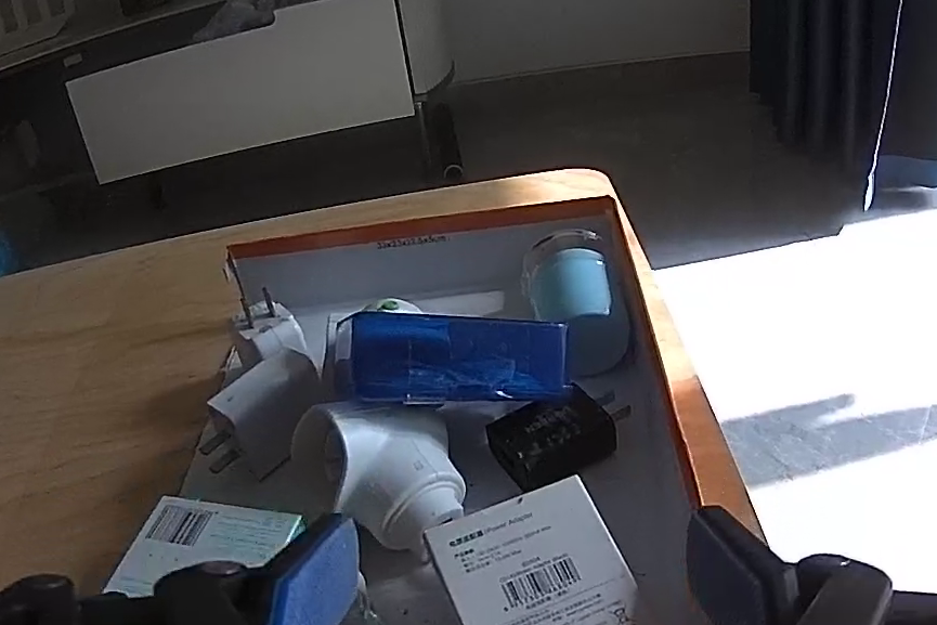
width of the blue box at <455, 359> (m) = 0.034
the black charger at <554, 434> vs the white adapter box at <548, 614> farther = black charger
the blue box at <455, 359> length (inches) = 4.0
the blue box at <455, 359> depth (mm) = 313
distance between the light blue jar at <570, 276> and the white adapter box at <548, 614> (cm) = 17.3
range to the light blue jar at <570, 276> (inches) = 14.9
